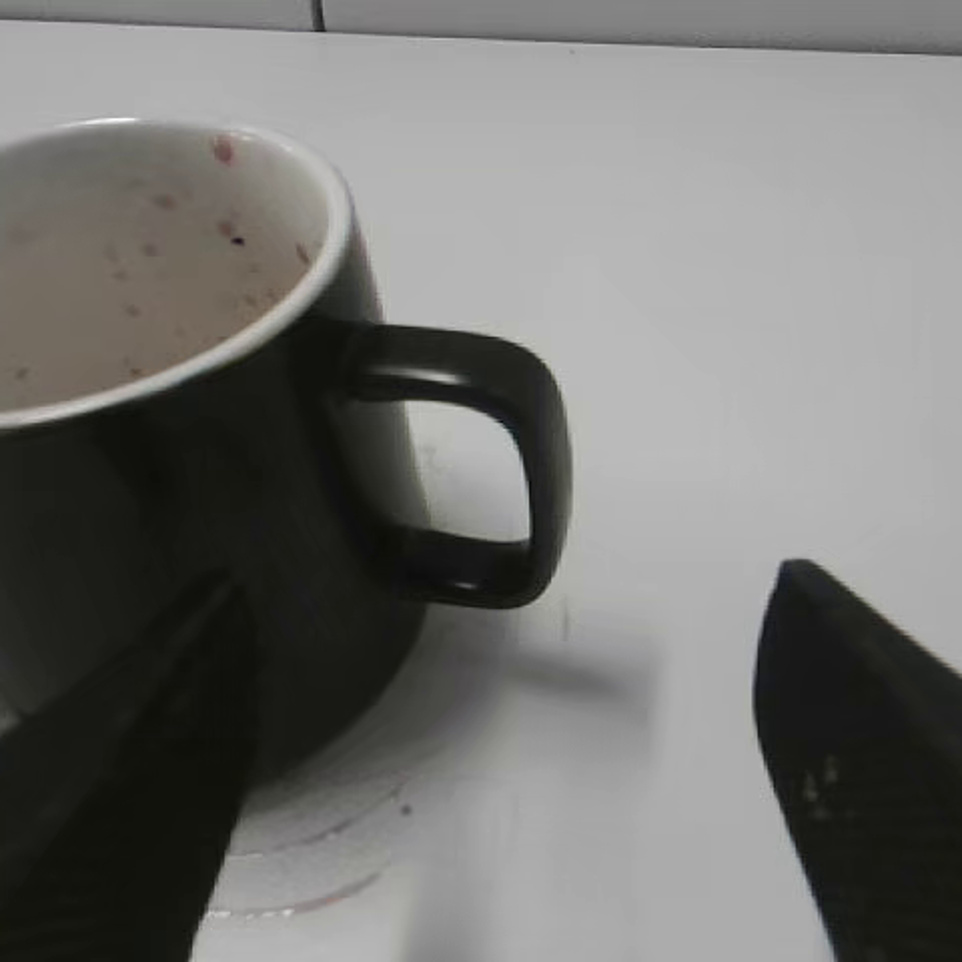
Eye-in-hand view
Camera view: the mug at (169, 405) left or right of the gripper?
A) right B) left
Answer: B
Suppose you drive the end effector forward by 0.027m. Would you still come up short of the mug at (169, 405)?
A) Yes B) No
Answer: B
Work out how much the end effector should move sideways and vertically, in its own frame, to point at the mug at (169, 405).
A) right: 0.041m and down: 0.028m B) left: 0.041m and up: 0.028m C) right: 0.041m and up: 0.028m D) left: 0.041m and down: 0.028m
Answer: B
